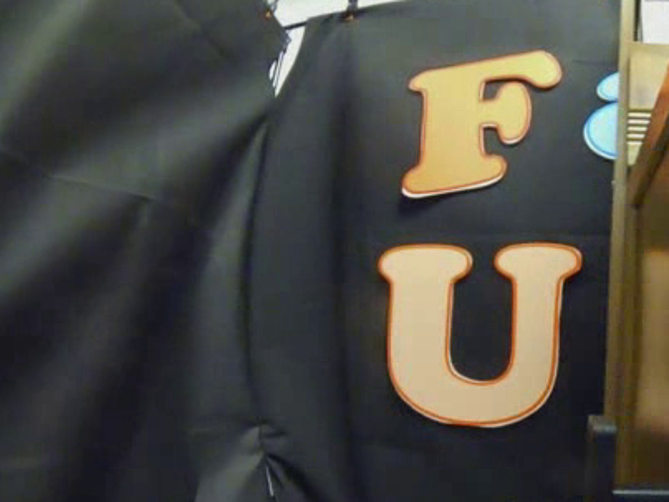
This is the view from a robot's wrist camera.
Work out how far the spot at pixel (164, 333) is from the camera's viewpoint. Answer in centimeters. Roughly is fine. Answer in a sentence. The range from the camera to the spot at pixel (164, 333) is 76 cm.
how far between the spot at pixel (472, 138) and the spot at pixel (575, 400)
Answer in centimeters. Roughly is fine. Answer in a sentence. The 3D distance between the spot at pixel (472, 138) and the spot at pixel (575, 400) comes to 51 cm.
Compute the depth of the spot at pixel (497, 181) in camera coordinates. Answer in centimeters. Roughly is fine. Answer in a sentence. In this image, the depth of the spot at pixel (497, 181) is roughly 81 cm.
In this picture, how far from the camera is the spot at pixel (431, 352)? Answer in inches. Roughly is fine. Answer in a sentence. The camera sees the spot at pixel (431, 352) at a depth of 32 in.
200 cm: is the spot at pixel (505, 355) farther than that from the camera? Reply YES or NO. NO
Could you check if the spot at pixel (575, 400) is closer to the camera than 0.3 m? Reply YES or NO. NO
